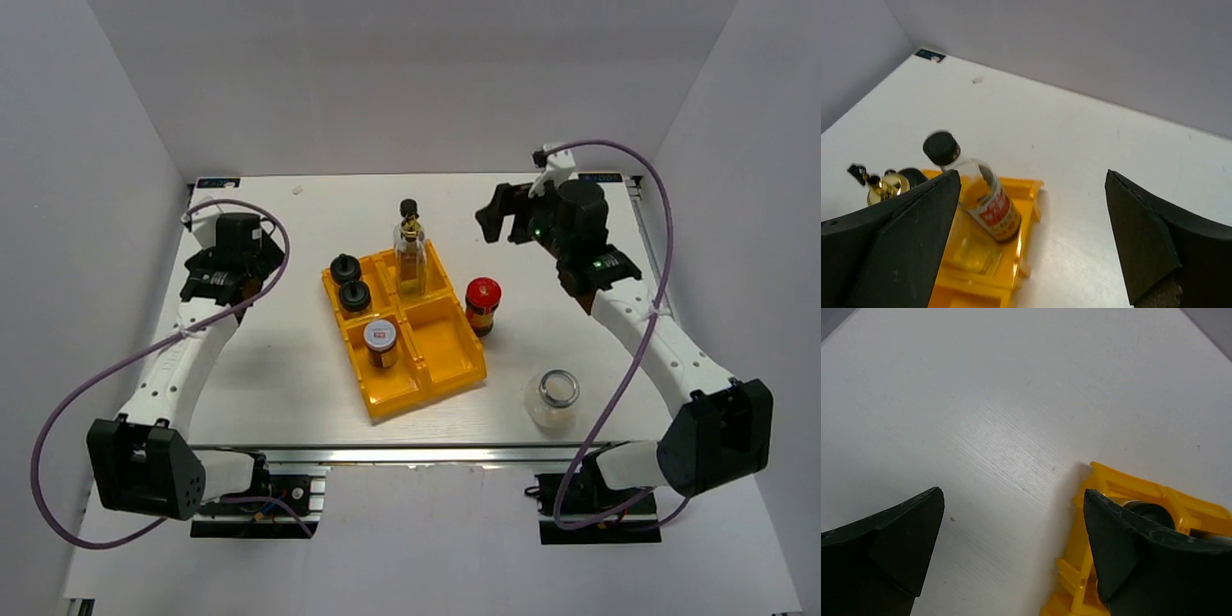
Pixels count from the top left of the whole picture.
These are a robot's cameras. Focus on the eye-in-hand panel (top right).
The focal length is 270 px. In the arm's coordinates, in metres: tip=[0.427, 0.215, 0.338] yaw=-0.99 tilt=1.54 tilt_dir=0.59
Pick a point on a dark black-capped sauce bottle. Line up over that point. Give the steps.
Dark black-capped sauce bottle: pixel (991, 208)
Spot straight below the gripper: (1070, 288)
Gap right in the picture ≈ -0.087 m
Gap up in the picture ≈ 0.070 m
Picture right, in the arm's axes = (cos(yaw), sin(yaw)) = (cos(-0.99), sin(-0.99)) = (0.549, -0.836)
Picture up, in the arm's axes = (-sin(yaw), cos(yaw)) = (0.836, 0.549)
Move = gap right × picture right + gap up × picture up = -0.087 × (0.549, -0.836) + 0.070 × (0.836, 0.549) = (0.011, 0.111) m
New position = tip + move = (0.427, 0.215) + (0.011, 0.111) = (0.438, 0.326) m
Distance to move = √(0.011² + 0.111²) = 0.112 m
Lined up before the move (within 0.02 m)? 0.112 ≥ 0.02, so no
